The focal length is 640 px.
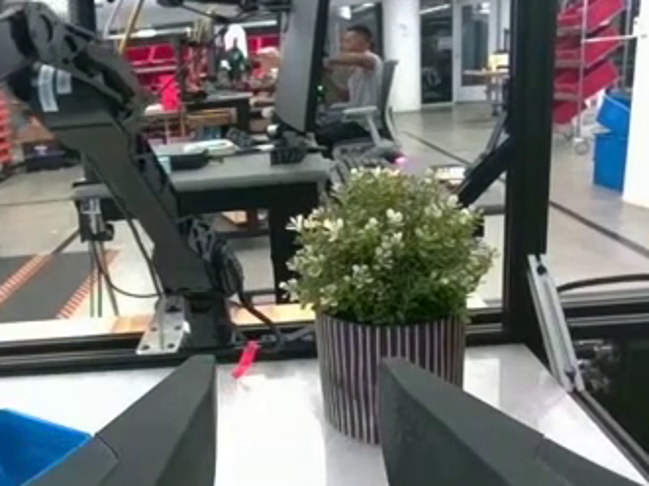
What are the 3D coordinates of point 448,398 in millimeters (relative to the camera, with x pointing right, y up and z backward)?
(16, -21, -89)

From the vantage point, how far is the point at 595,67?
487.0 centimetres

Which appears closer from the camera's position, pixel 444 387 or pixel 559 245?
pixel 444 387

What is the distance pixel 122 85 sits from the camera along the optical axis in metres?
0.48

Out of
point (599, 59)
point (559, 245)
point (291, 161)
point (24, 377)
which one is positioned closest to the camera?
point (24, 377)

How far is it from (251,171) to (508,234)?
517mm

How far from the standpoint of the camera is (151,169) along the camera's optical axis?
57.0 centimetres

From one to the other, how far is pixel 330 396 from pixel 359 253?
0.15 meters

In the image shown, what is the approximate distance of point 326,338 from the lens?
1.863 feet

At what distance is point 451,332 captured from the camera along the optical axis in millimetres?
552

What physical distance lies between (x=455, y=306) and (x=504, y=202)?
0.22m

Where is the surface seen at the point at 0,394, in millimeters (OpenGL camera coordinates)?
(-366, -172, -669)

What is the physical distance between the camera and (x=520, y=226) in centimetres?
71.7

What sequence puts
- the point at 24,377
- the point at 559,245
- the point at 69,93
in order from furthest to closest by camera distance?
the point at 559,245 → the point at 24,377 → the point at 69,93

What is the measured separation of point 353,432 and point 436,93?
171.08 inches

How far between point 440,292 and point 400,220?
0.07m

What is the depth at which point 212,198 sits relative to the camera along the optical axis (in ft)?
3.56

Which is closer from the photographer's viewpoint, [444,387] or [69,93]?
[444,387]

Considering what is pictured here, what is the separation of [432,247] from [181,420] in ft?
1.50

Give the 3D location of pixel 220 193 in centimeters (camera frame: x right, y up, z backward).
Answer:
(-18.1, 8.6, -108.3)

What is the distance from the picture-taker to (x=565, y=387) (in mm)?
660

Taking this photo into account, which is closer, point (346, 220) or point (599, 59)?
point (346, 220)

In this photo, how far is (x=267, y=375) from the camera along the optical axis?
710 millimetres
